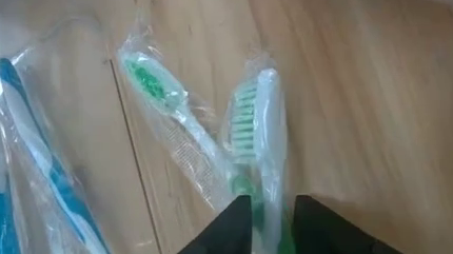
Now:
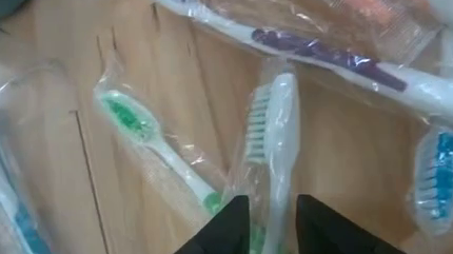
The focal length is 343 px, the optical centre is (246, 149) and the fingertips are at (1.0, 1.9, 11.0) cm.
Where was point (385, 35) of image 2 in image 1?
out of view
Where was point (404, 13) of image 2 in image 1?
out of view
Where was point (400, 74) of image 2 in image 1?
out of view
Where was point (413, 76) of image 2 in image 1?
out of view
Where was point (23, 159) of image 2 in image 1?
[56, 115]
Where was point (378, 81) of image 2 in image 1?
out of view
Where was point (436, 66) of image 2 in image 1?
out of view
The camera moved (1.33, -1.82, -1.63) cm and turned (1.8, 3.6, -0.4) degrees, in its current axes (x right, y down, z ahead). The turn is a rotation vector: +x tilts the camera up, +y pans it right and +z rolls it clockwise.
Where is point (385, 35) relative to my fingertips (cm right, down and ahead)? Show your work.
Same point in image 1: out of view, so can't triangulate
Depth by eye ≈ 11.0 cm
Right of the camera = (x - centre x) · depth / focal length = (385 - 246) · 11.0 / 343 = 4.5 cm
Down from the camera = (y - centre y) · depth / focal length = (35 - 149) · 11.0 / 343 = -3.7 cm
Offset = (right, down, depth) - fingertips = (4.5, -3.7, 11.0) - (1.0, 1.9, 11.0) = (3.5, -5.6, 0.0) cm
Between the fingers? no
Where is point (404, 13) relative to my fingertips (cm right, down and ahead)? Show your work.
Same point in image 1: out of view, so can't triangulate
Depth by eye ≈ 10.9 cm
Right of the camera = (x - centre x) · depth / focal length = (404 - 246) · 10.9 / 343 = 5.0 cm
Down from the camera = (y - centre y) · depth / focal length = (13 - 149) · 10.9 / 343 = -4.3 cm
Offset = (right, down, depth) - fingertips = (5.0, -4.3, 10.9) - (1.0, 1.9, 11.0) = (4.0, -6.2, -0.1) cm
Between the fingers? no
